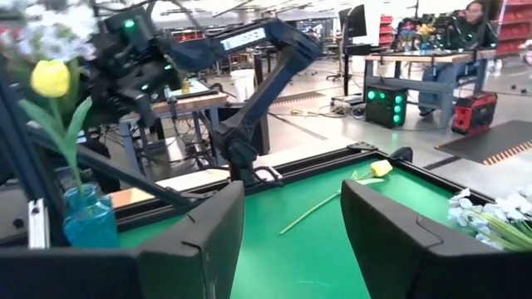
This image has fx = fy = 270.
[request] From which side should air be blown at the blue-tinted vase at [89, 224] to move it away from the photo's middle, right or left?
[reply] Right
[request] If the gripper needs to retreat from the blue-tinted vase, does it go left or right from the camera's viewpoint?
[reply] Right
